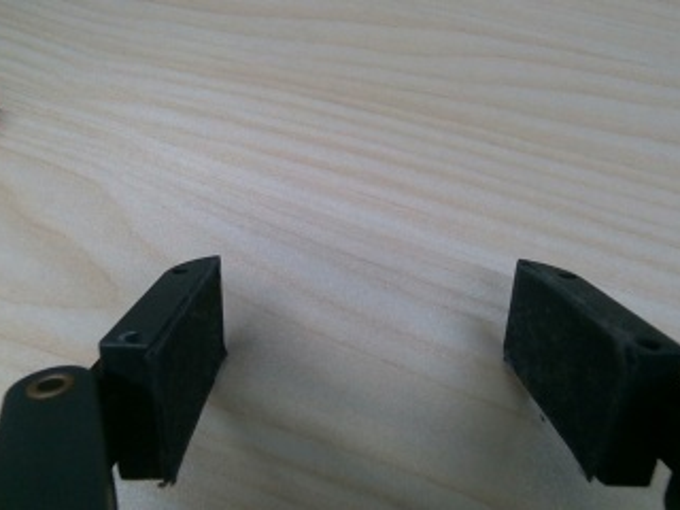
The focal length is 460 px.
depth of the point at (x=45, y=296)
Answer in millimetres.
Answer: That's 109 mm.
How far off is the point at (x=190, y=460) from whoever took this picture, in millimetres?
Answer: The depth is 93 mm.
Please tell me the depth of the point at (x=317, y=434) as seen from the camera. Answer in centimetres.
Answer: Roughly 9.7 cm from the viewpoint.
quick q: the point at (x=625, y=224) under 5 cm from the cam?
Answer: No.
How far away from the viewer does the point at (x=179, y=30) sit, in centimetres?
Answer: Close to 15.8 cm.
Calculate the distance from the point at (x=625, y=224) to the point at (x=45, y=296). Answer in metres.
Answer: Just about 0.150 m.
